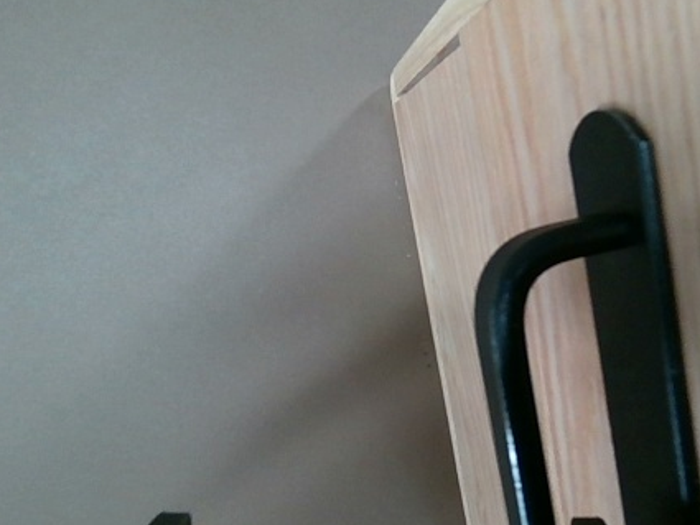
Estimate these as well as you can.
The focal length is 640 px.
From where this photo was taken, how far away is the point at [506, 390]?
About 5.0 inches.
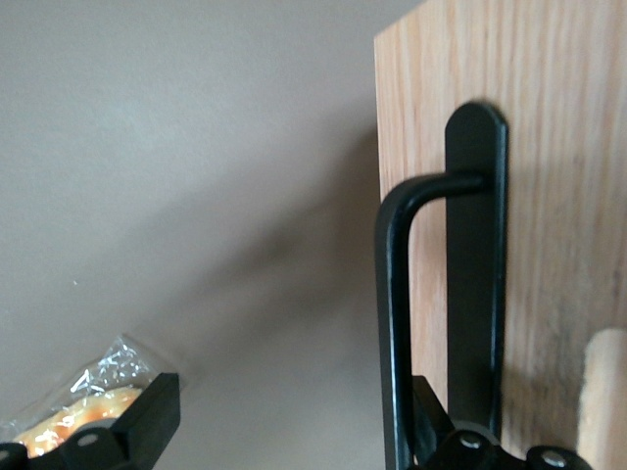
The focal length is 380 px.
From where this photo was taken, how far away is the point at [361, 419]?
About 16.4 inches.
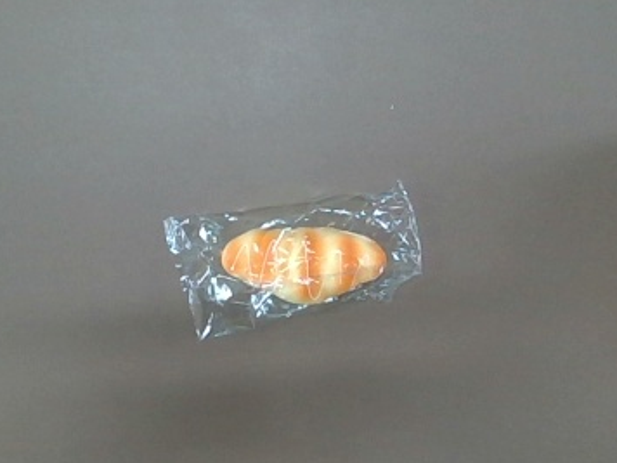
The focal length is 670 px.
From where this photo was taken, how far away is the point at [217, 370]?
About 21.9 inches.
